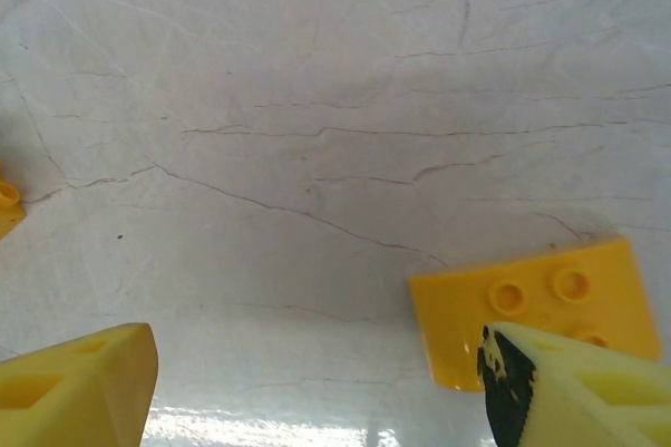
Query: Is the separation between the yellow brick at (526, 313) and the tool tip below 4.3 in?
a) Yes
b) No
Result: a
